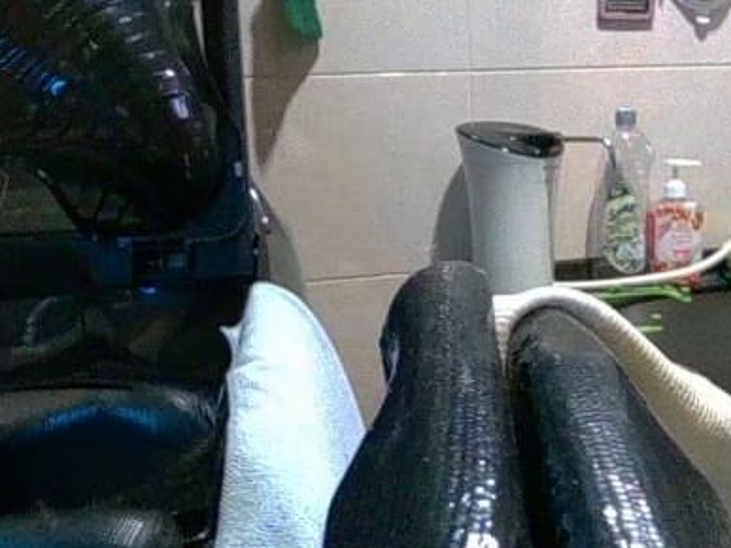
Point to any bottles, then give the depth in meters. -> (660, 212), 0.977 m
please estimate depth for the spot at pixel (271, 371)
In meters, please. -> about 0.432 m
